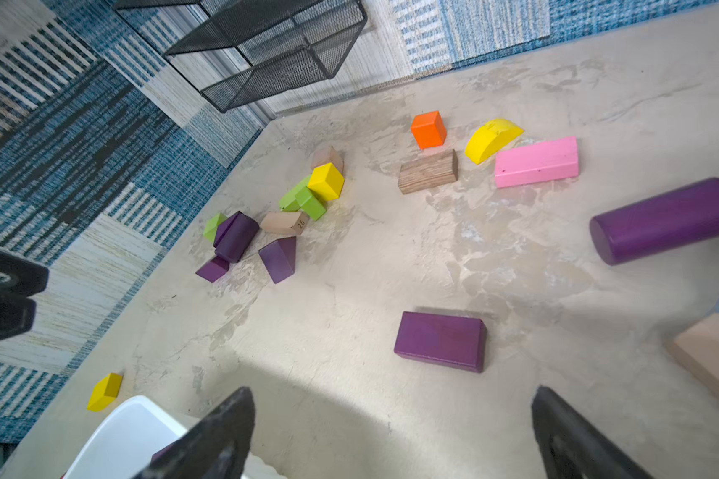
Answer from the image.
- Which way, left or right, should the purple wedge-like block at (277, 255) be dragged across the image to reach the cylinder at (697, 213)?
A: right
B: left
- A
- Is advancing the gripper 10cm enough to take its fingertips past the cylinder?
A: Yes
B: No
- A
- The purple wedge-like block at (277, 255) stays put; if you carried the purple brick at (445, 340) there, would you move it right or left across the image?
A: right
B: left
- B
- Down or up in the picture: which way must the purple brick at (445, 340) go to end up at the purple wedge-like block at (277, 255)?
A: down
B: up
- B
